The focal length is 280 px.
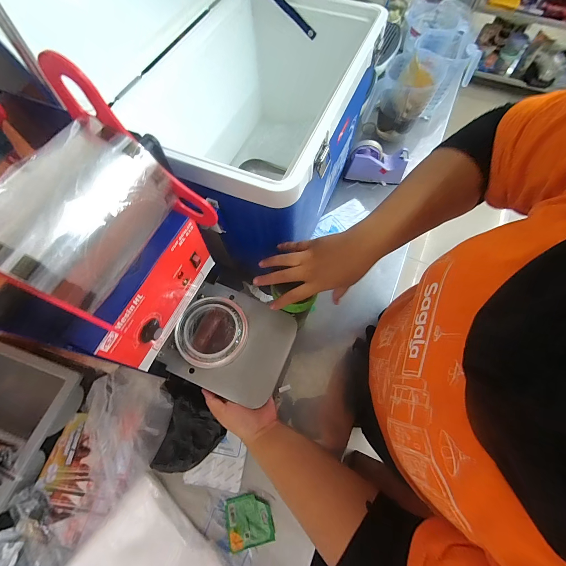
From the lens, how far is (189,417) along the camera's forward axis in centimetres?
50.7

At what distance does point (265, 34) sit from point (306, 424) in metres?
1.145

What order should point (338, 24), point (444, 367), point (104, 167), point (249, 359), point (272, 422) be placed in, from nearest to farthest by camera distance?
point (104, 167) < point (444, 367) < point (272, 422) < point (249, 359) < point (338, 24)

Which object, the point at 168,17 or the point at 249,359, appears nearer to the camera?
the point at 249,359

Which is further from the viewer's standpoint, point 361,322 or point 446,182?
point 361,322

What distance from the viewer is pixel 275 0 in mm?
558

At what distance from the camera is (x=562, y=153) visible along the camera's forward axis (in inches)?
10.11

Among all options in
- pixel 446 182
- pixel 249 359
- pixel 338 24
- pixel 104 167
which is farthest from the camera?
pixel 338 24

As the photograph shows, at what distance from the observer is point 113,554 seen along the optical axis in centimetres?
45.3

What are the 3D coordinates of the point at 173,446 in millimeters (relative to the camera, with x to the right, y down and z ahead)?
(-197, 296, 506)

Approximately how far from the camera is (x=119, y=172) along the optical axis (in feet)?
0.698

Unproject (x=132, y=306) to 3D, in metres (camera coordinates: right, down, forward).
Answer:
(-0.173, 0.027, 0.322)

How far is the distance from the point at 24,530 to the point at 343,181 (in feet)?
3.321

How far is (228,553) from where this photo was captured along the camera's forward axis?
46.9 cm

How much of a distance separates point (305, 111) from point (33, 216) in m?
0.752

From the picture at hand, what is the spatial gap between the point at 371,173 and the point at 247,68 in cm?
41.0

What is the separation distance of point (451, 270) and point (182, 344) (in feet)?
1.327

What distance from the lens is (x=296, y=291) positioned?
42.3 cm

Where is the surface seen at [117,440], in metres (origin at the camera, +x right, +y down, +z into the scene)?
(-0.306, 0.290, 0.516)

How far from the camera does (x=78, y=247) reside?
7.76 inches

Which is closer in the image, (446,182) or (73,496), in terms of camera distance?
(446,182)

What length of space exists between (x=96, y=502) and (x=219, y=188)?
57.8cm

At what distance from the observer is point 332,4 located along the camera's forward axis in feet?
1.816
